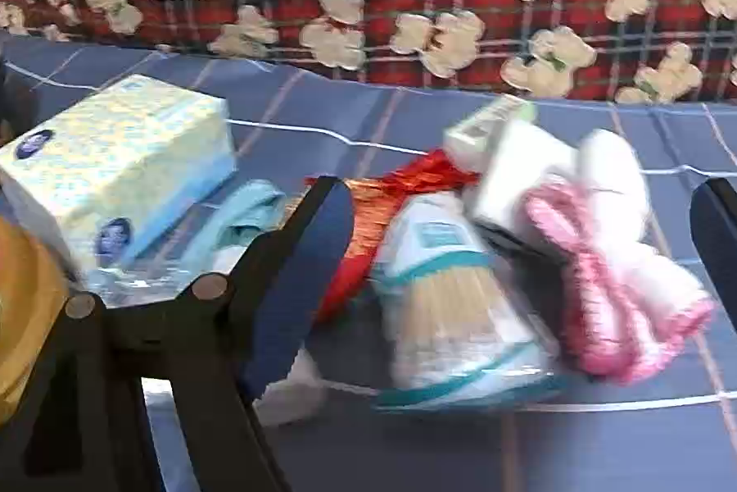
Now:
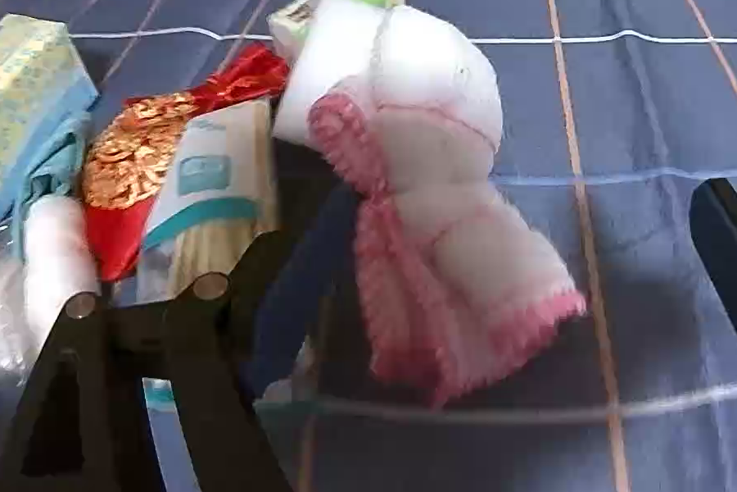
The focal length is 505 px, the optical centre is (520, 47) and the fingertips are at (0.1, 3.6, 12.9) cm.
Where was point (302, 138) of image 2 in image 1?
[497, 218]
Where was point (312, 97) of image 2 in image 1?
[516, 188]
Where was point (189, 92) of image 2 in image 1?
[374, 179]
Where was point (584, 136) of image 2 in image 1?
[667, 234]
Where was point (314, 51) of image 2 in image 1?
[507, 157]
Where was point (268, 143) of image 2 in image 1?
[468, 221]
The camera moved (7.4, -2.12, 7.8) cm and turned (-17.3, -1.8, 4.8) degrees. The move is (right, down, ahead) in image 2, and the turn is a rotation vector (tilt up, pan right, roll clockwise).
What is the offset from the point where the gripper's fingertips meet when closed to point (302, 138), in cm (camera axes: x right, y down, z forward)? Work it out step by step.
Same point in image 1: (497, 218)
Lens distortion: too large to triangulate
Estimated depth ≈ 15.6 cm
Right of the camera ≈ -7.3 cm
Down from the camera ≈ 3.0 cm
From the fingertips = (right, down, depth) - fingertips = (-7.3, 3.0, 15.6) - (0.1, 3.6, 12.9) = (-7.4, -0.6, 2.7) cm
Between the fingers? no
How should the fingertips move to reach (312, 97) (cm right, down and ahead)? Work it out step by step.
Same point in image 1: (516, 188)
Lens distortion: small
Without the rotation = (516, 188) rotated by (17.3, 1.8, -4.8) degrees = (537, 31)
Shift in x = 537 - 312 = 225 px
Pixels from centre = 537 - 520 = 17 px
Depth = (focal length × move right - pixels from centre × move ahead) / shift = (505 × 7.4 - 17 × 7.8) / 225 = (3737 - 132.6) / 225 = 3604.4 / 225 = 16.0 cm
Right of the camera ≈ -7.0 cm
Down from the camera ≈ 1.7 cm
From the fingertips = (right, down, depth) - fingertips = (-7.0, 1.7, 16.0) - (0.1, 3.6, 12.9) = (-7.1, -1.9, 3.1) cm
Between the fingers? no
